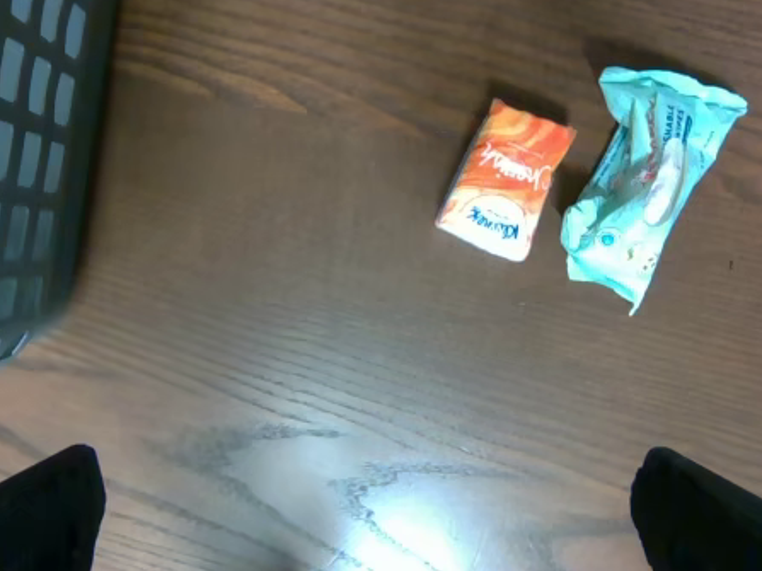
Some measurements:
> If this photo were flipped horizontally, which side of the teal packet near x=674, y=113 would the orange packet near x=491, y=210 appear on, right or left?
right
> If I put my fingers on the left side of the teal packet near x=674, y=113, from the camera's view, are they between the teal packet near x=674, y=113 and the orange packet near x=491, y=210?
yes
